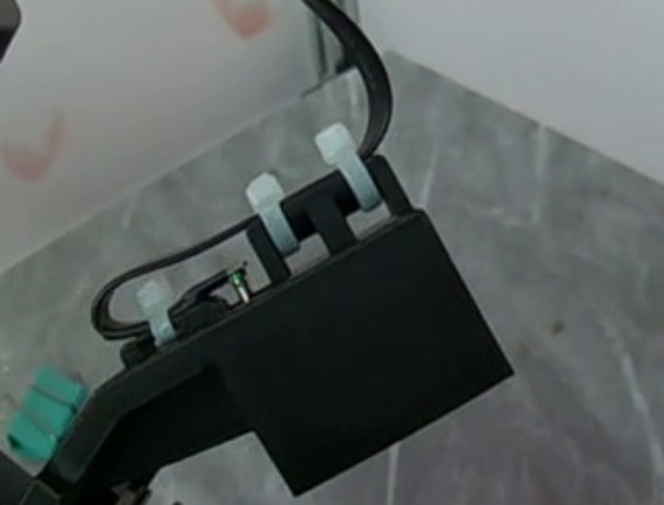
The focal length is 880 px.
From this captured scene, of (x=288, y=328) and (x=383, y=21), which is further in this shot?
(x=383, y=21)

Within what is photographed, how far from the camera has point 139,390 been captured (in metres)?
0.131

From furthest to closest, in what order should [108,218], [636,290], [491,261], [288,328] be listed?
[108,218], [491,261], [636,290], [288,328]

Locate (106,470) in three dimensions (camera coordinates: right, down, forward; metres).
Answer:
(-0.039, 0.037, 0.140)

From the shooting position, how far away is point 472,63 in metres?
0.615

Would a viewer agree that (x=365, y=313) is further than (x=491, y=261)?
No

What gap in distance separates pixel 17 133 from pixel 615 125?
0.408m

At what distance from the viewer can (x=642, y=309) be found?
45.4 centimetres

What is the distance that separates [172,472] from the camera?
1.377ft

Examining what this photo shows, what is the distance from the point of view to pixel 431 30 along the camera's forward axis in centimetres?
63.3

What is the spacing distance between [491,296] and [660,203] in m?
0.130

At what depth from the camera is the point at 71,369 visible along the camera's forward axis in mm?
478

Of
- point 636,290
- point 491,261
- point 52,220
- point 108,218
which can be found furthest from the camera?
point 52,220

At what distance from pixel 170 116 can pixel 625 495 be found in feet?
1.450

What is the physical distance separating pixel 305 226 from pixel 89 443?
5.0 cm

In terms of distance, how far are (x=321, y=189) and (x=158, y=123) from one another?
1.766ft

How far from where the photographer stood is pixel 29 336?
50.0 cm

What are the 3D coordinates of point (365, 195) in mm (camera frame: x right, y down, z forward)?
(5, -9, 141)

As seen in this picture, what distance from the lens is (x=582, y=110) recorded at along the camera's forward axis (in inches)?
21.80

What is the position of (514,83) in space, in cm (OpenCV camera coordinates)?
(12.6, -11.7, 59.3)

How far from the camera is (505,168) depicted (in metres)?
0.559

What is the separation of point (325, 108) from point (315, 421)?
0.521 m

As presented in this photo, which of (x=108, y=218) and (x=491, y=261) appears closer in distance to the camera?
(x=491, y=261)
